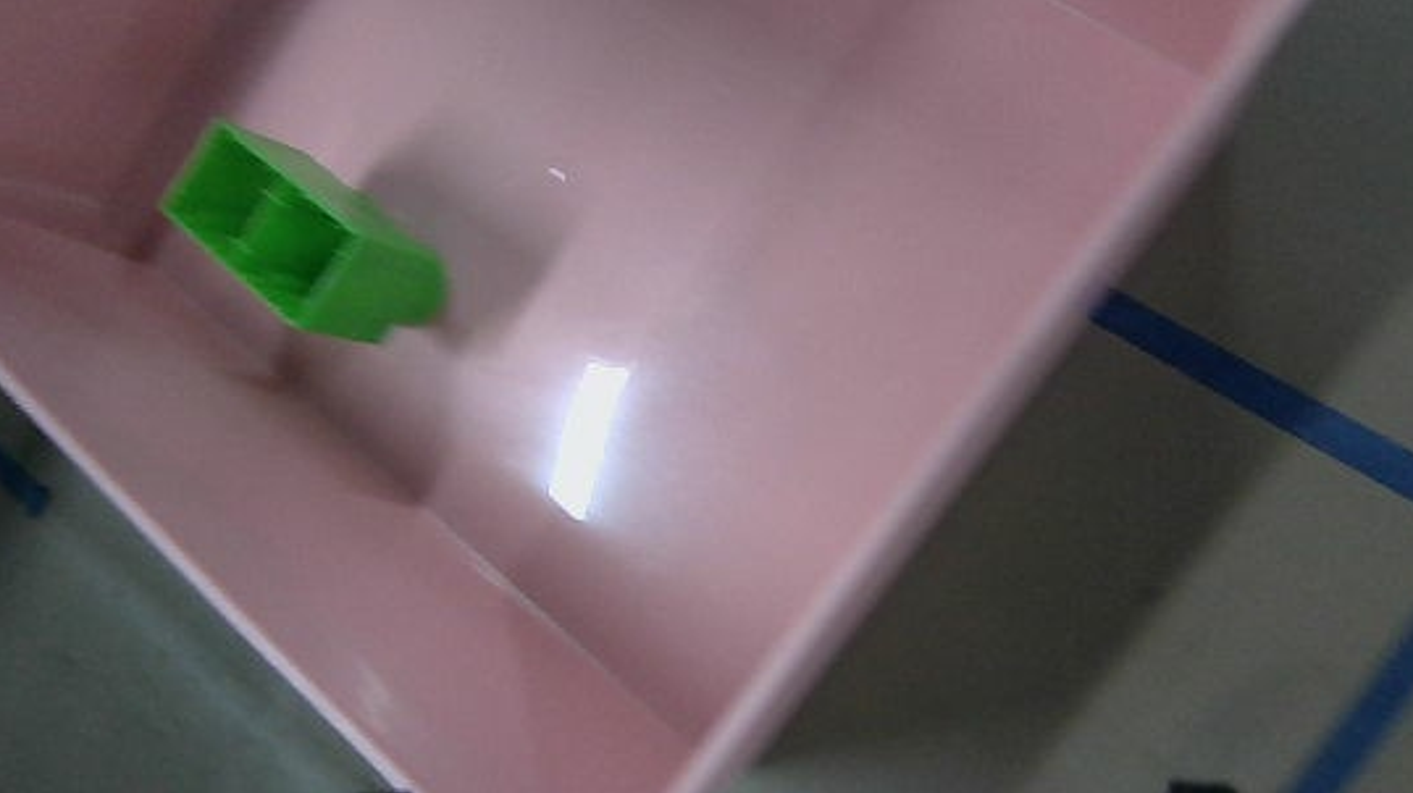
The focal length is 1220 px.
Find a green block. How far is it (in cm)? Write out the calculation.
Location: (311, 245)
Edge pixels: (195, 149), (404, 324)
Span in pixels = √((404 - 195)² + (324 - 149)²) = 273 px
Real span ≈ 7.5 cm
Depth = focal length · real span / span in pixels = 1220 · 7.5 / 273 = 33.5 cm
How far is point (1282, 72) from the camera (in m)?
0.302
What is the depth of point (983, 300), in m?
0.319
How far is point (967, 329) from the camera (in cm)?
32.0
